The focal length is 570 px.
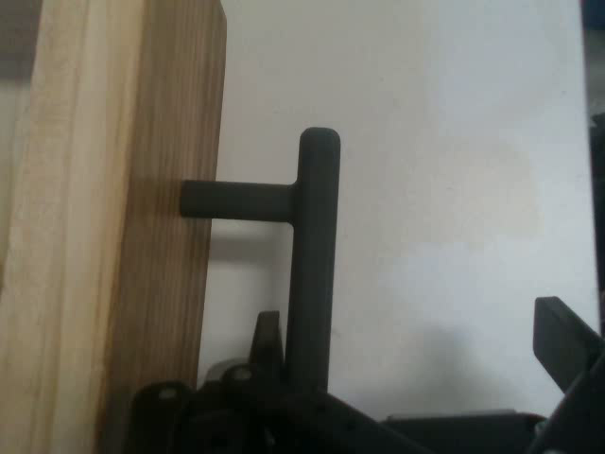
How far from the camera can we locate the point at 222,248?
0.253m

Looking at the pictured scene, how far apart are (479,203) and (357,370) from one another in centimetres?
9.1

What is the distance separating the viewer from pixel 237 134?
26.6cm

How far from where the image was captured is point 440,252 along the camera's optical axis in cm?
25.2

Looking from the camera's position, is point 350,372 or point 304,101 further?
point 304,101

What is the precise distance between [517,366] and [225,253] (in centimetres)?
13.3

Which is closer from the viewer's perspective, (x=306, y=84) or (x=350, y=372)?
(x=350, y=372)

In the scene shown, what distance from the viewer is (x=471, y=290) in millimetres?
249

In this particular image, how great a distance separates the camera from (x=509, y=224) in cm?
25.2

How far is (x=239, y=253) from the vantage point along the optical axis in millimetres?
253

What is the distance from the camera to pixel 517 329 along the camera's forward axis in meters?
0.245

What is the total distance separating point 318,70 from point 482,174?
9.1cm

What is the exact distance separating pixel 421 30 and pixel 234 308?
0.155 m

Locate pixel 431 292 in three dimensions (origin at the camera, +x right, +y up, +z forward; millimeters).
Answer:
(56, -29, 250)

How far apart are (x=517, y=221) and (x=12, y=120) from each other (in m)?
0.236

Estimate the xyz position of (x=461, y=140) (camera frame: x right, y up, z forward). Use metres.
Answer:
(0.072, 0.039, 0.260)

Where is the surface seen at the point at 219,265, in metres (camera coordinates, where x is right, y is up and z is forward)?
(-0.037, -0.017, 0.252)

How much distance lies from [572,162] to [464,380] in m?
0.107

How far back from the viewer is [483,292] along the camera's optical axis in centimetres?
24.8

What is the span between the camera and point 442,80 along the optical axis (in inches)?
10.45
